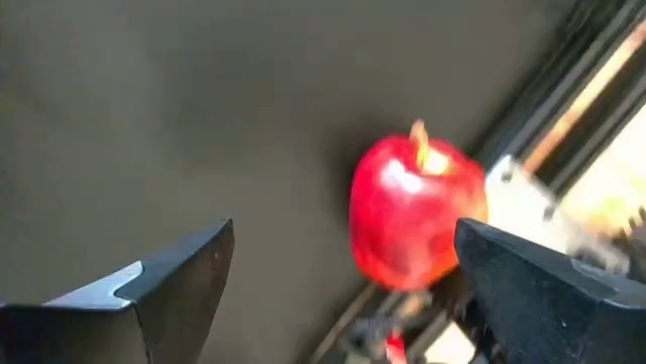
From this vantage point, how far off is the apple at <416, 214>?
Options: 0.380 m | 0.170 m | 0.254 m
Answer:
0.170 m
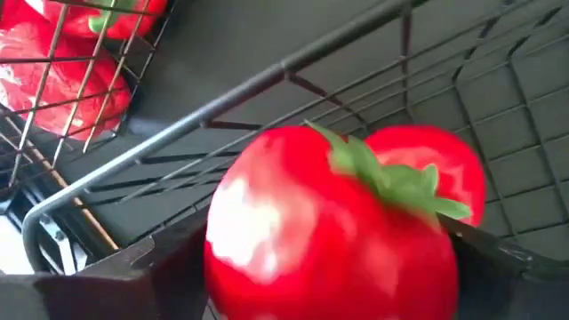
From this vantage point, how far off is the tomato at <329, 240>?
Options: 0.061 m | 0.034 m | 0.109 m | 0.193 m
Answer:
0.061 m
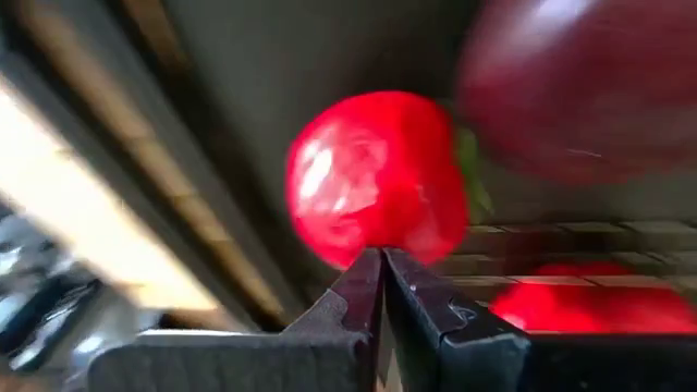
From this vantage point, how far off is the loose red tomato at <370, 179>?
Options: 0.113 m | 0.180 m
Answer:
0.113 m
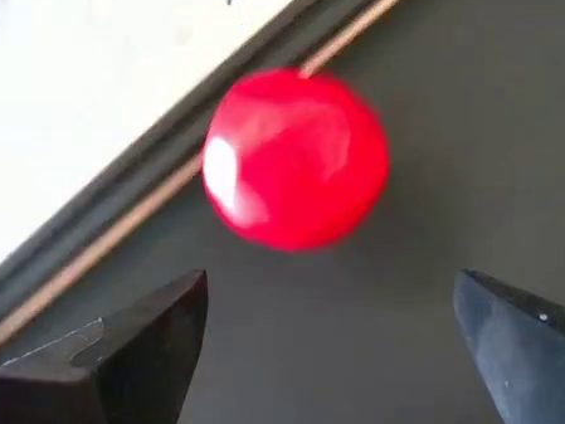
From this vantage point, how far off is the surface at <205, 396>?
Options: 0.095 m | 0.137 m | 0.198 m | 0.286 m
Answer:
0.198 m
